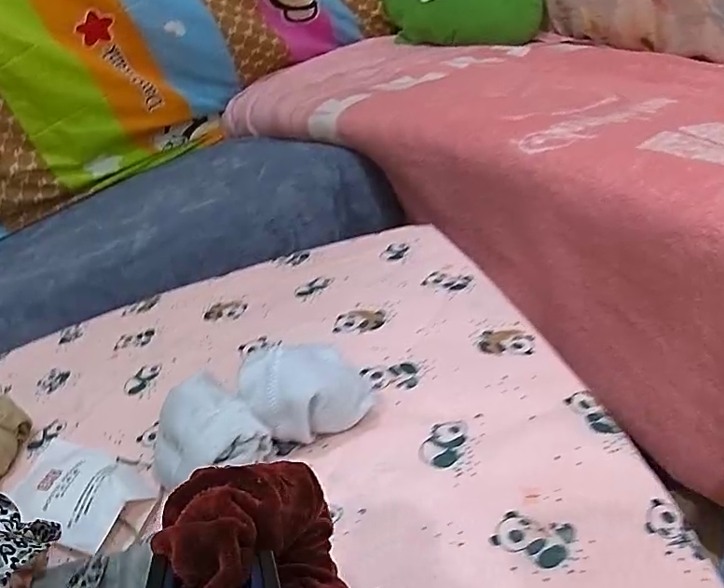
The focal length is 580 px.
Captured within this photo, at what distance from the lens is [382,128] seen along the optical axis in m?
0.735

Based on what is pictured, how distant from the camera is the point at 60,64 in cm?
83.7

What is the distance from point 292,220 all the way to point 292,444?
0.499 metres

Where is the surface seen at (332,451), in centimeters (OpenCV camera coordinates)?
(-1.5, 8.1, 29.3)

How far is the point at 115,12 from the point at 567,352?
877 mm

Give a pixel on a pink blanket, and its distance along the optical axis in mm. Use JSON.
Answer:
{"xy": [676, 225], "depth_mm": 402}

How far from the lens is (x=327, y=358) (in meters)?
0.296

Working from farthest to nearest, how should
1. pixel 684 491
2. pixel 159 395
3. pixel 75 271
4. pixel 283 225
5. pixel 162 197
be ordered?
1. pixel 162 197
2. pixel 283 225
3. pixel 75 271
4. pixel 684 491
5. pixel 159 395

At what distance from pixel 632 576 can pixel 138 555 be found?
0.223 metres

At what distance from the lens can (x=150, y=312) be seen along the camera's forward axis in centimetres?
47.9

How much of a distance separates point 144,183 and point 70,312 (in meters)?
0.409

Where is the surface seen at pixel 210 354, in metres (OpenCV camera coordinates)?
(-0.106, 0.042, 0.396)

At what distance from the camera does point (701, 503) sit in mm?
437

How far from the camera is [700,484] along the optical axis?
424 mm

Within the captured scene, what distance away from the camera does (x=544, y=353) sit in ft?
1.100

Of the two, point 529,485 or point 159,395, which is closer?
point 529,485

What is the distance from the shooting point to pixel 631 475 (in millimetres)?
245

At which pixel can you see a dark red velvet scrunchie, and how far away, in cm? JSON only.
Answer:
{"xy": [248, 540], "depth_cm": 11.1}

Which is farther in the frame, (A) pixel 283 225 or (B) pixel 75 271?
(A) pixel 283 225
